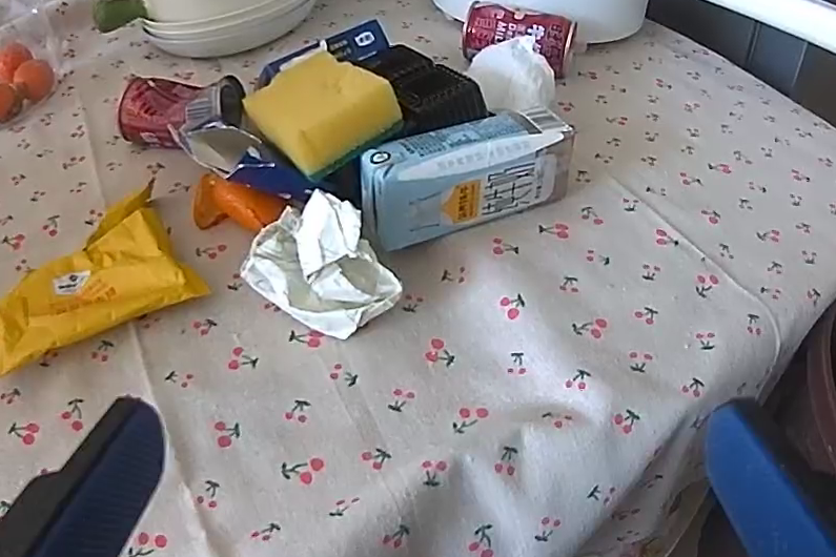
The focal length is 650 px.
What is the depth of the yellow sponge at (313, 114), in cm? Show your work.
Physical size: about 6.6 cm
Edge pixels: (272, 142), (375, 74)
Size in the image = sqrt((375 - 272)^2 + (142 - 74)^2) = 123 px
Depth = focal length * physical size / size in the image = 650 * 6.6 / 123 = 34.9 cm
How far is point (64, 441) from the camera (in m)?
0.257
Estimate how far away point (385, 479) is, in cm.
25.1
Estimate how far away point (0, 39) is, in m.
0.474
